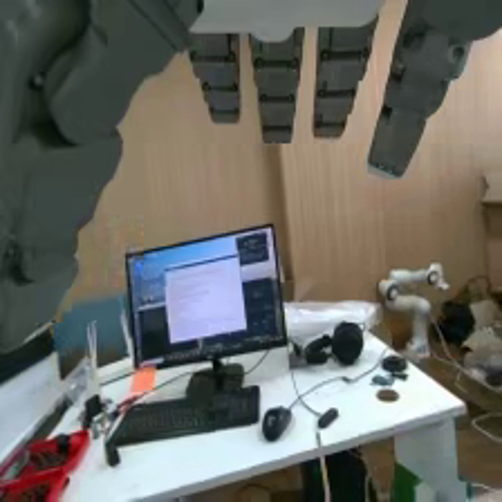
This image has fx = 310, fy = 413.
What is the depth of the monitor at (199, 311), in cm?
109.4
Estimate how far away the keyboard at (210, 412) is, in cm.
95.2
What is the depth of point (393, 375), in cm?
94.1
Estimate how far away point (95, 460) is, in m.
0.84
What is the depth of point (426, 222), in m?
2.96
